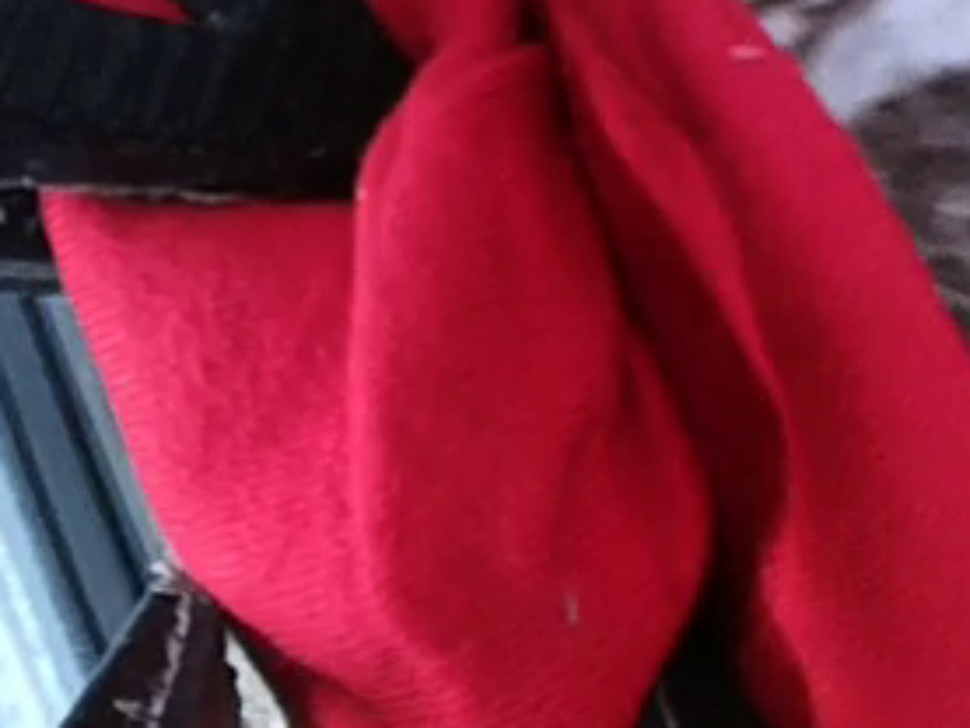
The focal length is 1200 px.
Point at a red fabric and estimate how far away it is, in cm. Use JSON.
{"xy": [614, 351], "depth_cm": 7.0}
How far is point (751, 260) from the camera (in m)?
0.07
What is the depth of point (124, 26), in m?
0.07
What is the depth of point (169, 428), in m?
0.07
